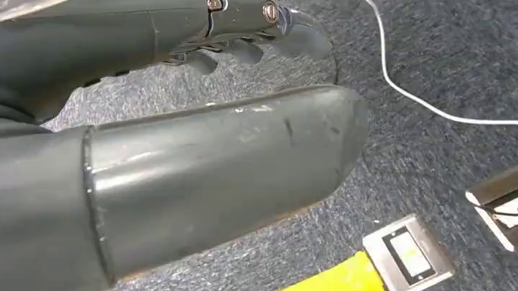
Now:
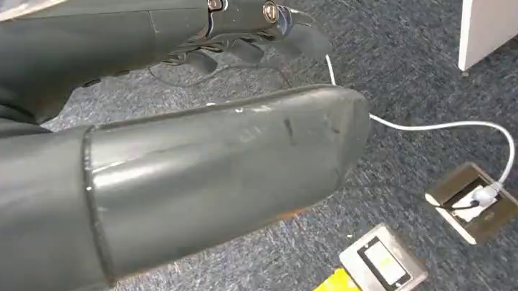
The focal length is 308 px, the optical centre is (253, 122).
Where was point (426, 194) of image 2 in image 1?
[467, 192]
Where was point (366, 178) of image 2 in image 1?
[403, 166]
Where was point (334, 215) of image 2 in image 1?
[363, 198]
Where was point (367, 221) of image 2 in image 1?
[397, 210]
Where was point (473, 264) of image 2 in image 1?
[506, 271]
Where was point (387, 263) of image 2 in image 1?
[413, 254]
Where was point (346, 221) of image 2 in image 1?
[375, 206]
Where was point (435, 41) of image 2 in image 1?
[508, 26]
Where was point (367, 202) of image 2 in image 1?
[400, 190]
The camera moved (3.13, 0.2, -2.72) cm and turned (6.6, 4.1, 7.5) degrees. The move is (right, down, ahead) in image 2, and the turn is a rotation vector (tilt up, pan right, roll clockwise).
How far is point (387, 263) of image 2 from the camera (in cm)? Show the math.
In image 1: (413, 254)
Lens distortion: small
Corrected for the turn = (413, 254) rotated by (-6.6, -4.1, -7.5) degrees = (412, 271)
Shift in x = 412 − 387 = 25 px
Pixels from centre = 412 − 253 = 159 px
Depth = (focal length × move right − pixels from centre × move ahead) / shift = (308 × 3.13 − 159 × (-2.72)) / 25 = (964.04 − (-432.48)) / 25 = 1396.52 / 25 = 55.9 cm
